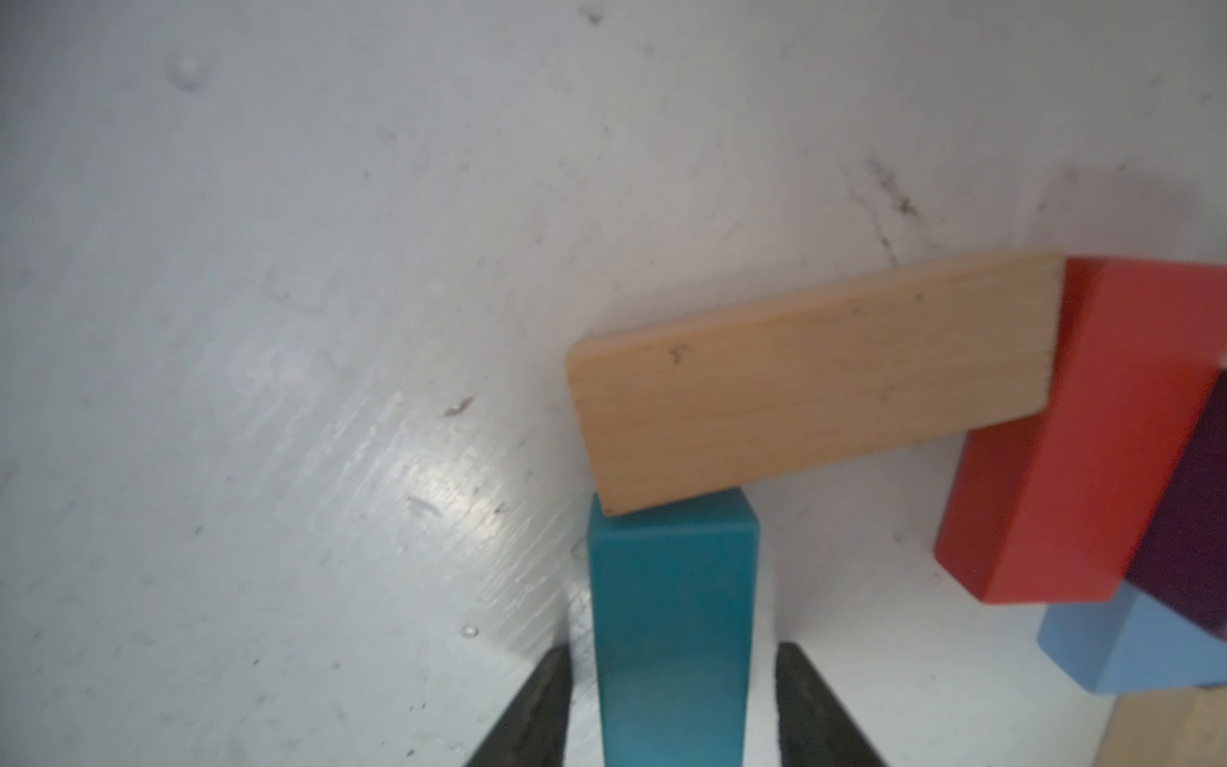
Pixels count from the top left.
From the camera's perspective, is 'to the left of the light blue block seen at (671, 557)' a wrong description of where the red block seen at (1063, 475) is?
yes
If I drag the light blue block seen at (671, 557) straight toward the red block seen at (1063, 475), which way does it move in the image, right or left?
right
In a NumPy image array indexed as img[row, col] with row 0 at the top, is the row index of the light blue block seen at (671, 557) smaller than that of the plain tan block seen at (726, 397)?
no
